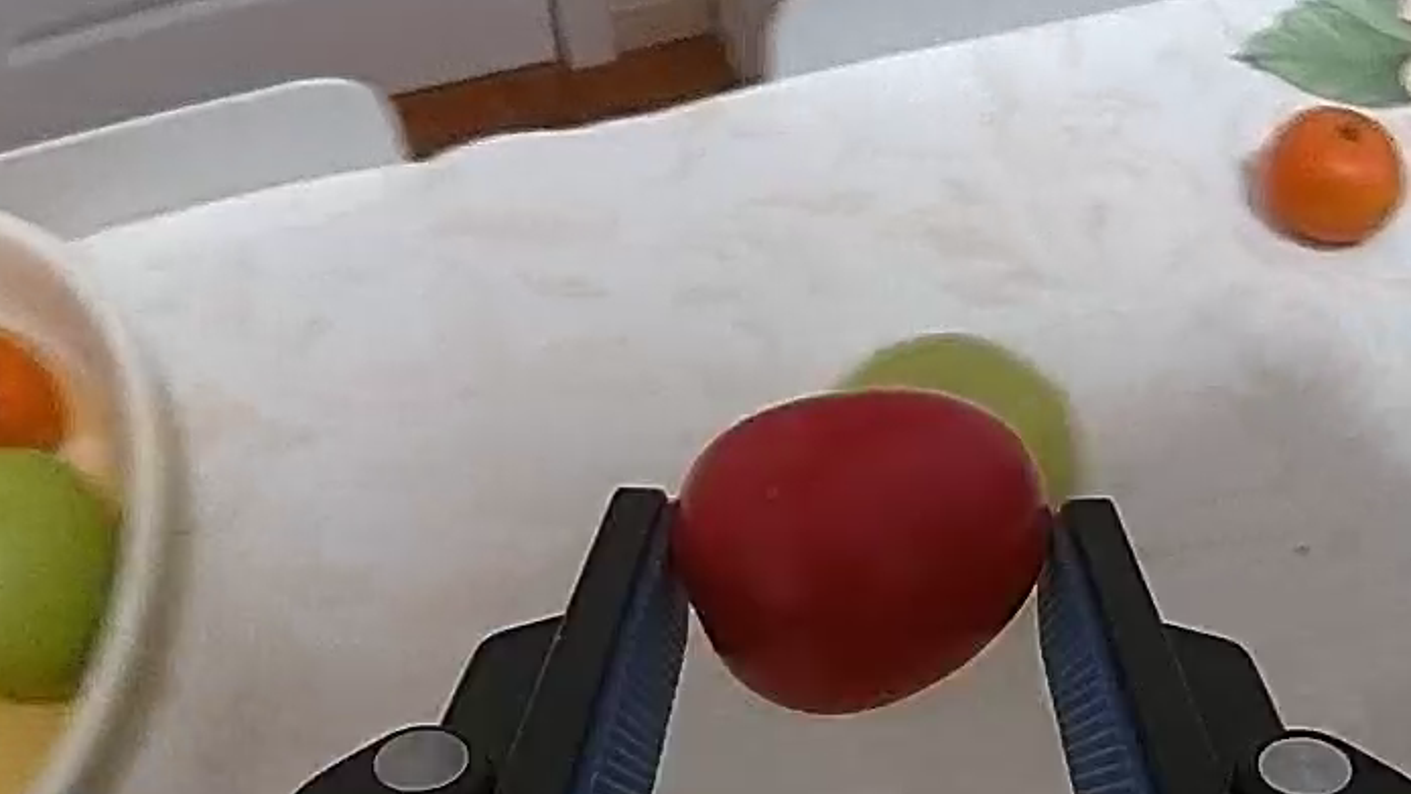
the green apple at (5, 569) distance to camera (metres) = 0.188
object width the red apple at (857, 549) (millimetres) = 33
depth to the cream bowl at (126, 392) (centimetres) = 23.3
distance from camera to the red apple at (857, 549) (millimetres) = 103
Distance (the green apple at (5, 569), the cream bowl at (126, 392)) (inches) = 2.1
